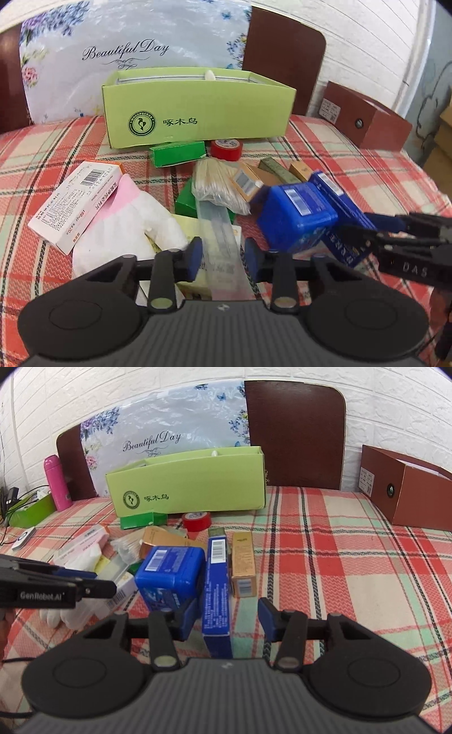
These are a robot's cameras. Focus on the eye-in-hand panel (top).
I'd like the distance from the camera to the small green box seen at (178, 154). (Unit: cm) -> 22.5 centimeters
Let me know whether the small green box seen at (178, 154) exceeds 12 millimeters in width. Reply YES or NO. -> YES
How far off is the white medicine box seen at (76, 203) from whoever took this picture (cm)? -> 16.6 centimeters
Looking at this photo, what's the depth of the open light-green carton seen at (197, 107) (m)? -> 0.259 meters
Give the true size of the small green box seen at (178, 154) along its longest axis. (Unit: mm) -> 63 millimeters
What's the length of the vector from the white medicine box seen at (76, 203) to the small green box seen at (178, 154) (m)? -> 0.121 meters
